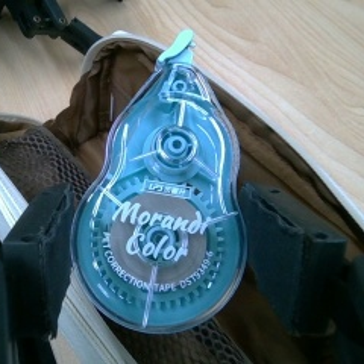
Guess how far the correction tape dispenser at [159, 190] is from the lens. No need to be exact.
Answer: 84 mm.
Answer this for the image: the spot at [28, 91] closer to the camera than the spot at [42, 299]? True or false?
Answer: False.
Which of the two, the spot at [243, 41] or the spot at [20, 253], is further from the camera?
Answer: The spot at [243, 41].
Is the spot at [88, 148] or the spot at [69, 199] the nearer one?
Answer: The spot at [69, 199].
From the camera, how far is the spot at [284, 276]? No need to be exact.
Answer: 78 mm.
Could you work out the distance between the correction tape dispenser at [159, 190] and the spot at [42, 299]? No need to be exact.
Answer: 37 mm.
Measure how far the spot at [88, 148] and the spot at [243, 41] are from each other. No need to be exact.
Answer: 173 mm.
